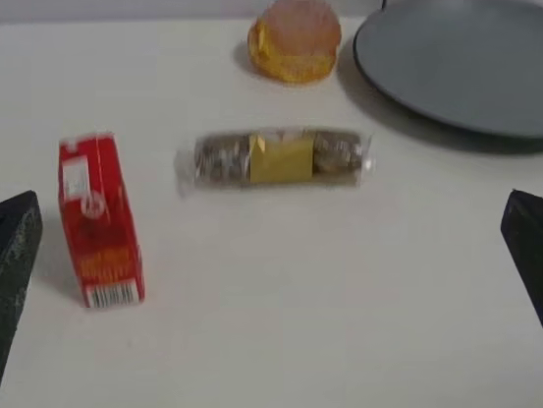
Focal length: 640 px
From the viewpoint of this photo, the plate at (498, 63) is 21.9 in away.
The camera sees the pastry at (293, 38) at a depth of 19.9 in.
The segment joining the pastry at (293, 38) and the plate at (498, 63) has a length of 7.1 in.
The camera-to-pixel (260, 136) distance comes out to 16.8 in.
